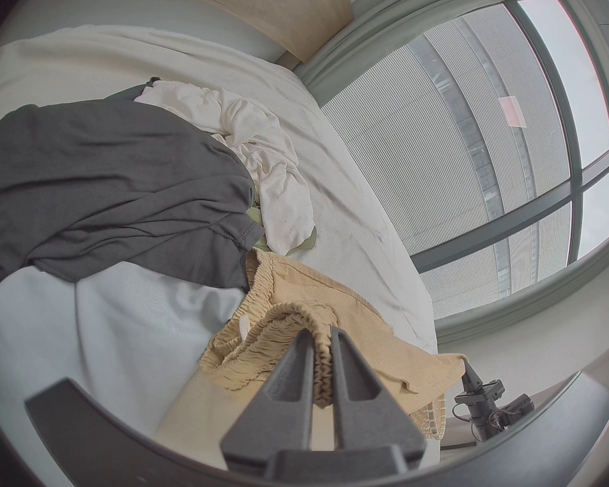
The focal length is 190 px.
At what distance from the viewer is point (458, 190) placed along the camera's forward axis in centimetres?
97.9

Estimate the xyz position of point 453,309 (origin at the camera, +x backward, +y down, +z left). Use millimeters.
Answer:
(-1423, 668, -1429)

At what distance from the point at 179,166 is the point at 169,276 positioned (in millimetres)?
99

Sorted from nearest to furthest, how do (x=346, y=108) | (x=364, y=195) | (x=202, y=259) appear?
(x=202, y=259) → (x=364, y=195) → (x=346, y=108)

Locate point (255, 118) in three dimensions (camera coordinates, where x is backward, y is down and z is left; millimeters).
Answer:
(-242, -187, 77)

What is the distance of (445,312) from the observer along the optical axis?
4.783 feet

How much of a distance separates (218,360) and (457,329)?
6.753 feet

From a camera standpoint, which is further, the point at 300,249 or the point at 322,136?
the point at 322,136

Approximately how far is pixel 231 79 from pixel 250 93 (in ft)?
0.200

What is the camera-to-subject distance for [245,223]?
206mm

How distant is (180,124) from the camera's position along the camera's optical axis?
154mm

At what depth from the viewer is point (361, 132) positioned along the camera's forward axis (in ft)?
3.328

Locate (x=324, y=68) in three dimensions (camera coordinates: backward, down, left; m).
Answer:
(-0.743, -0.937, -0.094)

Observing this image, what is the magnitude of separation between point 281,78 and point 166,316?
2.840 feet

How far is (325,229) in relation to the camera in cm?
41.0

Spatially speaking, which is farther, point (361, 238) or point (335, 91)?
point (335, 91)

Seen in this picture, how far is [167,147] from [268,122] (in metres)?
0.175

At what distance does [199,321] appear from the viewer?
0.151 metres

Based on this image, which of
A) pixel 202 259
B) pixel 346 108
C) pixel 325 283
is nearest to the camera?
pixel 202 259

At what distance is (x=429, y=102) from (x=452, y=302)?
1.654 metres

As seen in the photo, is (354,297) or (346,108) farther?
(346,108)

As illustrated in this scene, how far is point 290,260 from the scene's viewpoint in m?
0.264

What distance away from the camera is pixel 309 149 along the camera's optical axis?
503mm
